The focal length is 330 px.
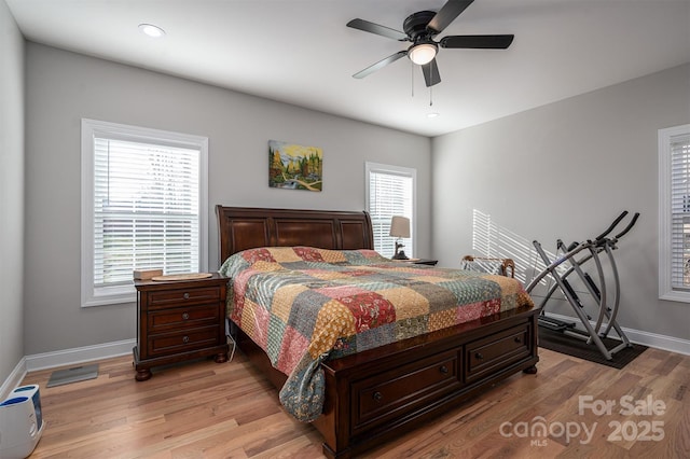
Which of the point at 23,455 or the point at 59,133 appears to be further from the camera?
the point at 59,133

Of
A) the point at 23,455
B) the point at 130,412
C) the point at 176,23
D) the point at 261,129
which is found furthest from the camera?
the point at 261,129

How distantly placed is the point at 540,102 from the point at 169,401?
4.99 m

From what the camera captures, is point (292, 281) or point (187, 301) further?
point (187, 301)

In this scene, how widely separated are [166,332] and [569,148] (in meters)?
4.79

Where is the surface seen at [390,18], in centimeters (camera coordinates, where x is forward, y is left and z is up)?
(249, -35, 161)

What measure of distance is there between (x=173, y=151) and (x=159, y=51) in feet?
3.07

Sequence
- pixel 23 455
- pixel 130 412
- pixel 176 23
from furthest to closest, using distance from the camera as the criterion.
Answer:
pixel 176 23 > pixel 130 412 > pixel 23 455

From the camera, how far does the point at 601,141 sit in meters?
3.72

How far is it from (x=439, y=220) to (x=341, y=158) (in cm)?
211

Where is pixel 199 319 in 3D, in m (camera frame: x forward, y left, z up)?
(2.86, 1.28, -0.79)

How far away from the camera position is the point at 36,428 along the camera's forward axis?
1.78 meters

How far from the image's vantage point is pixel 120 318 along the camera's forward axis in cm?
312

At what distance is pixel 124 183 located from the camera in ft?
10.4

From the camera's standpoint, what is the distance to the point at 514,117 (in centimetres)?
450

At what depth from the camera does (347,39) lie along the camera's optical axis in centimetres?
275

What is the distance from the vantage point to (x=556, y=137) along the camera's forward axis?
407 cm

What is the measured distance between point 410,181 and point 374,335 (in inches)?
159

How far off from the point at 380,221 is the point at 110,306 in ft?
11.6

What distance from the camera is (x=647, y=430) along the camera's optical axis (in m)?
1.95

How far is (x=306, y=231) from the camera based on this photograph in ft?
13.3

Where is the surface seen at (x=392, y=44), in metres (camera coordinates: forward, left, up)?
(2.84, -0.42, 1.62)

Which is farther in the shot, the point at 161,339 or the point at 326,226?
the point at 326,226
